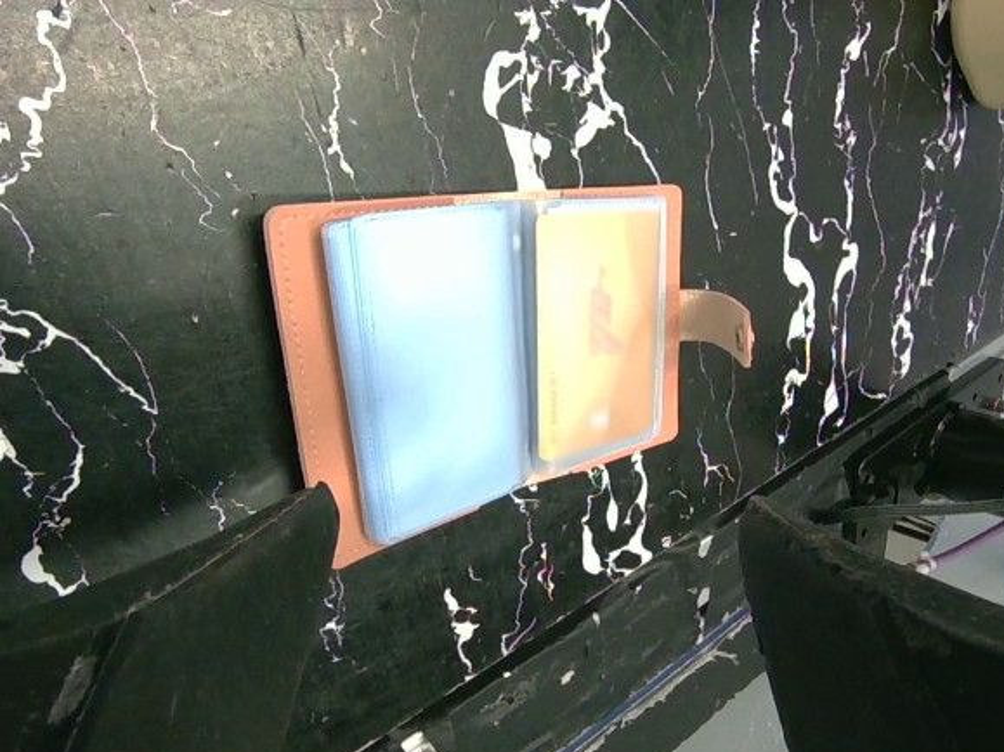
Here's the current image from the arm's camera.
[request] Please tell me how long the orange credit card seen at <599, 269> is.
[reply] 0.09 metres
